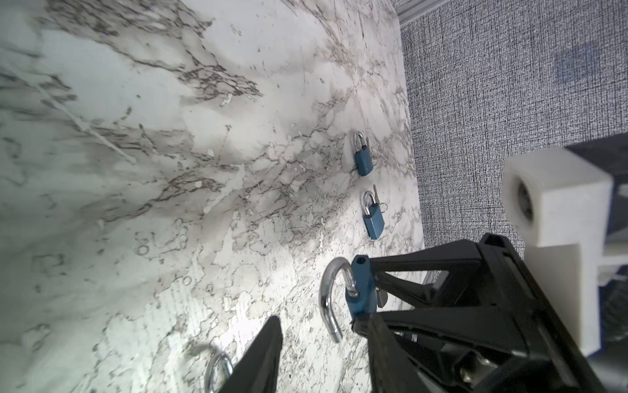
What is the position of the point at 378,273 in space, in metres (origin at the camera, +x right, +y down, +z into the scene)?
(0.042, 0.051, 0.167)

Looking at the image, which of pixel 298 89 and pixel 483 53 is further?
pixel 483 53

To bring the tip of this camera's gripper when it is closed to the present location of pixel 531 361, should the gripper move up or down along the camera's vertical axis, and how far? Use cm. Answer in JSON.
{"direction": "down", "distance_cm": 1.8}

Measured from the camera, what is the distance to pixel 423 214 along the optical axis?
72.0 cm

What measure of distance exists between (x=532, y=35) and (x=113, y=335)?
85.6cm

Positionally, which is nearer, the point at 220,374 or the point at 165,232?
the point at 220,374

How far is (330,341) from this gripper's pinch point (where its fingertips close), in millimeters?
188

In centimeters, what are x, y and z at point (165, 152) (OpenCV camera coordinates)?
(-9.7, -2.8, 13.5)

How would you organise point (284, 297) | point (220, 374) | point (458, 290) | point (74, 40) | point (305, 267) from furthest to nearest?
point (305, 267) > point (284, 297) > point (458, 290) > point (74, 40) > point (220, 374)

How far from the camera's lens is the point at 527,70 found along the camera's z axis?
1.769 ft

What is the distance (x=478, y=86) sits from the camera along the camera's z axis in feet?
1.958

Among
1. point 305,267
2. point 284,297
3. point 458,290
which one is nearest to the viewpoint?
point 458,290

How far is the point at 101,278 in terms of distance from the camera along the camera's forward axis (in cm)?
10.9

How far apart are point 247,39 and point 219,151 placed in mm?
102

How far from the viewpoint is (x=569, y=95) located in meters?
0.506

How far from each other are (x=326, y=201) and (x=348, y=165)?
0.258 ft

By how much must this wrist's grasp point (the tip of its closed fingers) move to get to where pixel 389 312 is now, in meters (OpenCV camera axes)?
(0.040, 0.011, 0.036)

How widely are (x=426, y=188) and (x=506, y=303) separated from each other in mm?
636

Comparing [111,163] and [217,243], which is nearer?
[111,163]

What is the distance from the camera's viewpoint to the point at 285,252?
0.682ft

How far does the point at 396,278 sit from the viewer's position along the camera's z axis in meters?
0.174

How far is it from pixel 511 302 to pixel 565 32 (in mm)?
716

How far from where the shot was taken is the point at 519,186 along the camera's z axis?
100 mm

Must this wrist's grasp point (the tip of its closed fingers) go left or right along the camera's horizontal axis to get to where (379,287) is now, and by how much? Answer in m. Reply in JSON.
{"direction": "right", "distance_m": 0.045}

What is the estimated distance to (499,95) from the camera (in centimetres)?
57.5

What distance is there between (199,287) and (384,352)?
0.413 ft

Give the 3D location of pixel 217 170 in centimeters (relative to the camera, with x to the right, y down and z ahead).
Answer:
(-7.7, -2.1, 16.1)
